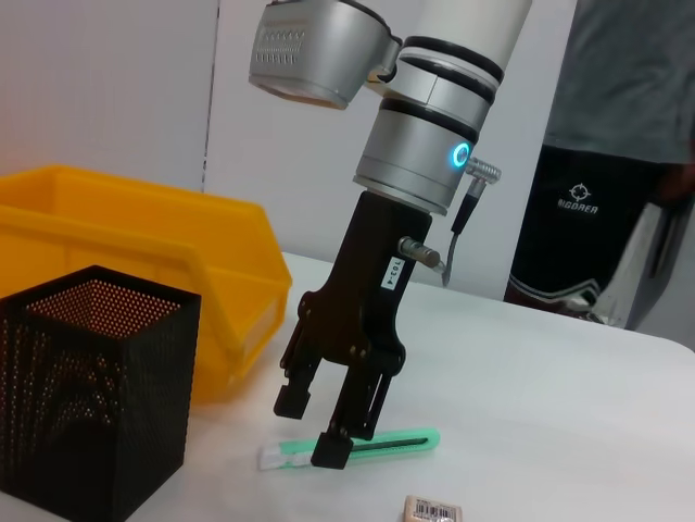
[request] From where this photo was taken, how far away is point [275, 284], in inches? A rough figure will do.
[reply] 21 inches
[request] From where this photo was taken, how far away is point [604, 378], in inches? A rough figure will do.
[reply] 24 inches
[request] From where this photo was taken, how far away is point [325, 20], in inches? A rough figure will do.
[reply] 12 inches
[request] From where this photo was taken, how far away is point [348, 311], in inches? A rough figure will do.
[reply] 14 inches
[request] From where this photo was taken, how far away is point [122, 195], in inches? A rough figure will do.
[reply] 22 inches
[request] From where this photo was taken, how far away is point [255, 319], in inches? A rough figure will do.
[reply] 19 inches
